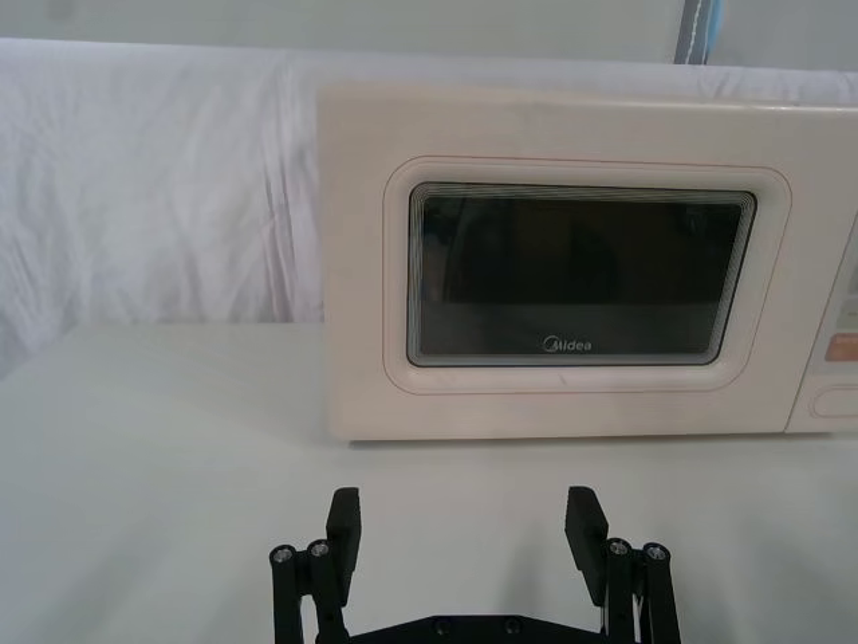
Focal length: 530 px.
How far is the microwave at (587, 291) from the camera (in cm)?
36.8
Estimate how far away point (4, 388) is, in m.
0.48
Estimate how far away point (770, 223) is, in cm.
34.8
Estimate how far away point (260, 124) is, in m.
0.62
